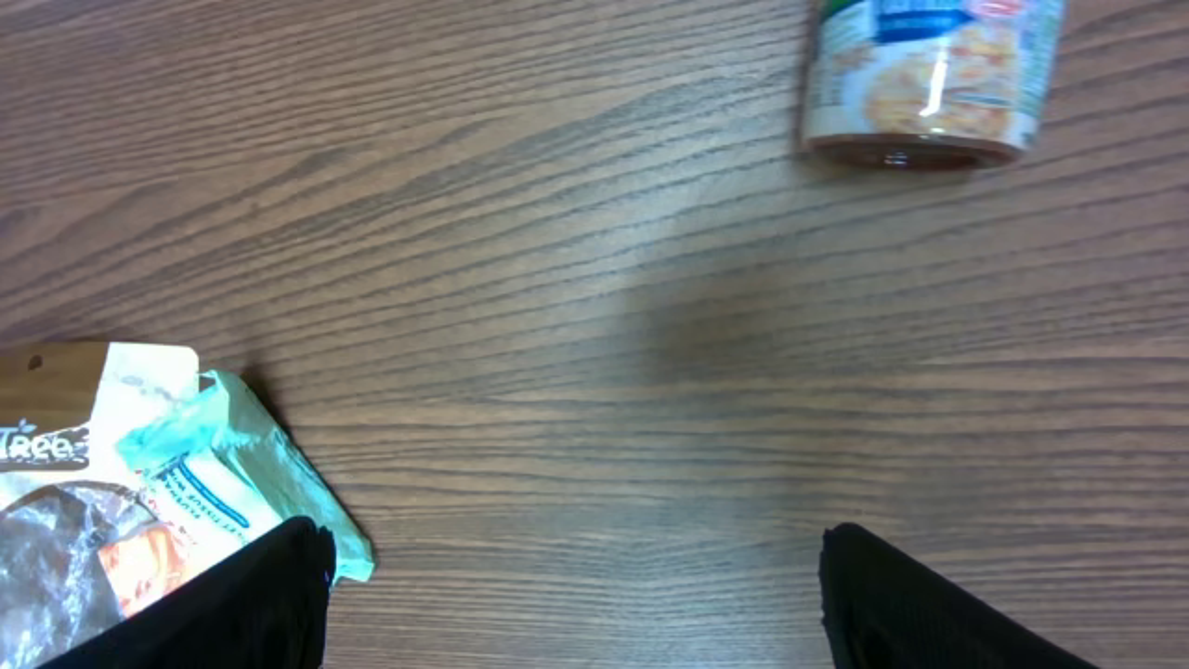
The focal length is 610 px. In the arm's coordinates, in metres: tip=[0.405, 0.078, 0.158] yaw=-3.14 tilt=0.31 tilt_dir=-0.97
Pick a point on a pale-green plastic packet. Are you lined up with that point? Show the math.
Pale-green plastic packet: pixel (220, 424)
Going straight down, the gripper lands at: (661, 349)
Gap right in the picture ≈ -0.192 m
Gap up in the picture ≈ -0.037 m
Picture right, in the arm's axes = (cos(yaw), sin(yaw)) = (cos(-3.14), sin(-3.14)) = (-1.000, -0.002)
Picture up, in the arm's axes = (-sin(yaw), cos(yaw)) = (0.002, -1.000)
Move = gap right × picture right + gap up × picture up = -0.192 × (-1.000, -0.002) + (-0.037) × (0.002, -1.000) = (0.192, 0.037) m
Target = tip + move = (0.405, 0.078) + (0.192, 0.037) = (0.597, 0.115) m
Length of the move = √(0.192² + 0.037²) = 0.196 m
Lined up (within 0.02 m)? 0.196 ≥ 0.02, so no
